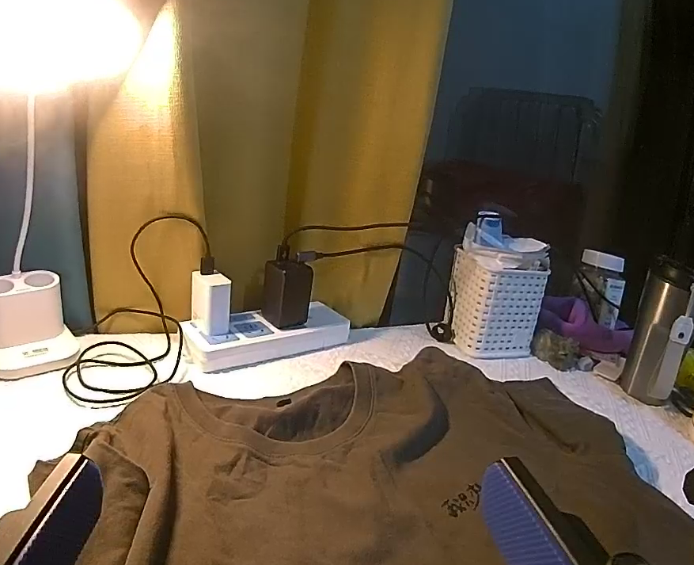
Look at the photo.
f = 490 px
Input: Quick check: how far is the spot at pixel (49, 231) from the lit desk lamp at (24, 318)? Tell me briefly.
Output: Best guess: 3.6 inches.
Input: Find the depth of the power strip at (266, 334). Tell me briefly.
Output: The depth is 19.6 inches.
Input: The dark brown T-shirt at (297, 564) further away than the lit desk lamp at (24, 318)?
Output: no
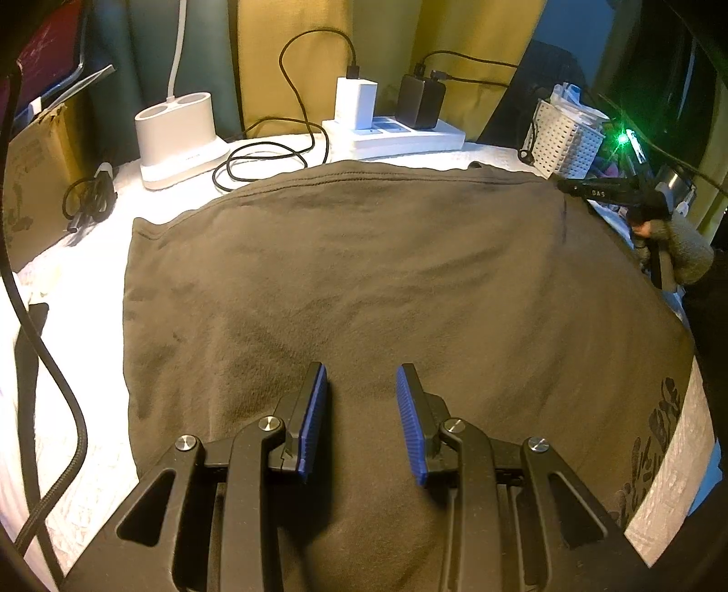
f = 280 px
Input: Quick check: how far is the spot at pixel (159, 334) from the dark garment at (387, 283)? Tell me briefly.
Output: Best guess: 5.2 inches.
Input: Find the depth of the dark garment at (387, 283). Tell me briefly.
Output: The depth is 6.3 inches.
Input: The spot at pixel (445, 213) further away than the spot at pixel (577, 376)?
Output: yes
